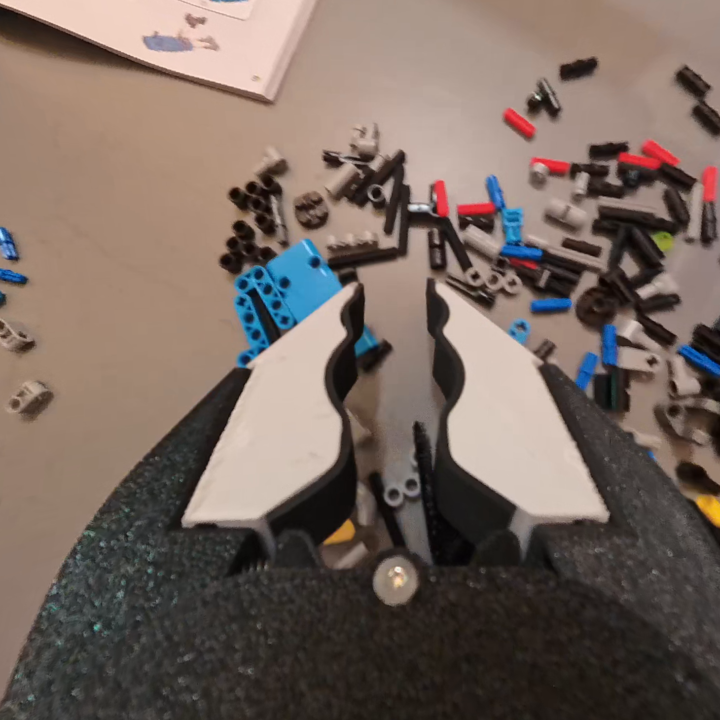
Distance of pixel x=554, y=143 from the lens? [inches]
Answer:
6.4 in
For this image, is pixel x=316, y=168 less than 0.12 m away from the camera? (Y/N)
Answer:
N
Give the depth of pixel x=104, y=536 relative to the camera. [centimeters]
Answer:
6.7 cm
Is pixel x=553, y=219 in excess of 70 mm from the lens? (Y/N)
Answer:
Y
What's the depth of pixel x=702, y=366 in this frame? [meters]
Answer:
0.143 m
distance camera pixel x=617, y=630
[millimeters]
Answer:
47 mm
